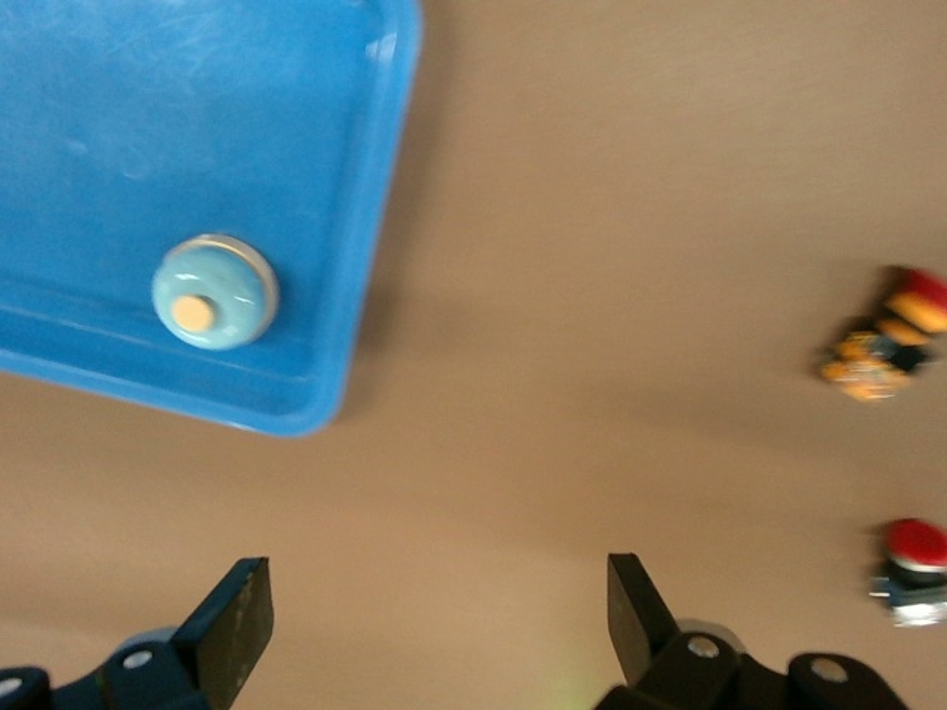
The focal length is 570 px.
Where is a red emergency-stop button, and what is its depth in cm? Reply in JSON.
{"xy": [915, 540], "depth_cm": 40.0}
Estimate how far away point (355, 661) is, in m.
0.479
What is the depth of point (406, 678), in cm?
48.8
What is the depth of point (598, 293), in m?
0.340
